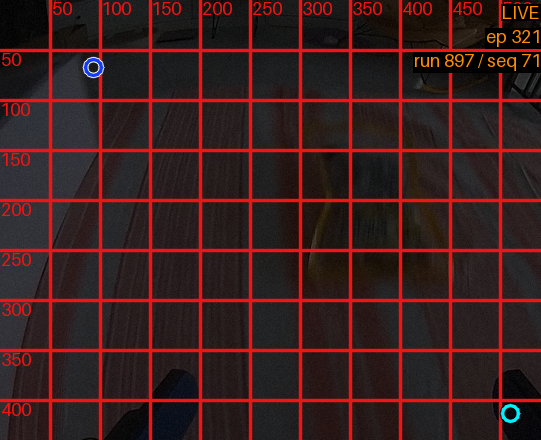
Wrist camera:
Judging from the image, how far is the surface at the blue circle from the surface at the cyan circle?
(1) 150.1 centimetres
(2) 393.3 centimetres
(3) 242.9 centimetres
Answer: (3) 242.9 centimetres
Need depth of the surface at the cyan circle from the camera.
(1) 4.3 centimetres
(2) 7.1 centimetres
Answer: (2) 7.1 centimetres
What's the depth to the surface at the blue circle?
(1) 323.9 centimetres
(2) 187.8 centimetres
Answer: (2) 187.8 centimetres
